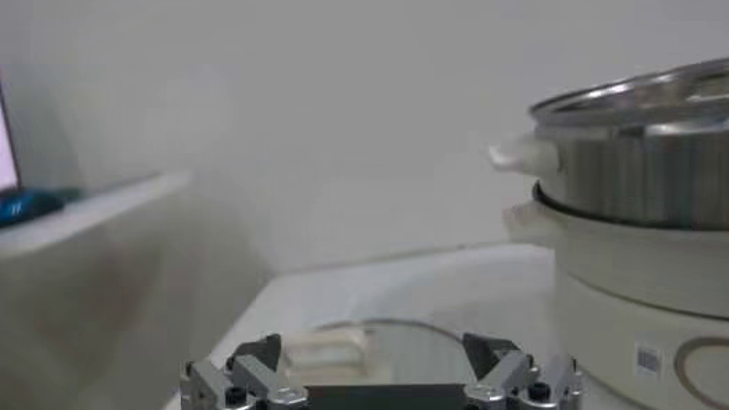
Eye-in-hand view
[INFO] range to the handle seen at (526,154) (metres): 0.348
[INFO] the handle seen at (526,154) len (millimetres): 58
